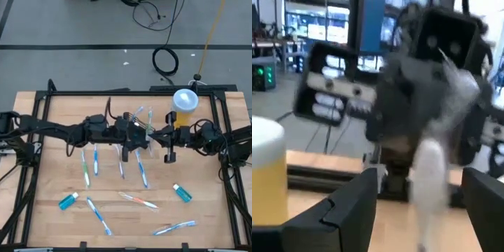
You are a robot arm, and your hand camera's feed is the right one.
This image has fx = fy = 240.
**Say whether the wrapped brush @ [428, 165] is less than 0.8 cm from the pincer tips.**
No.

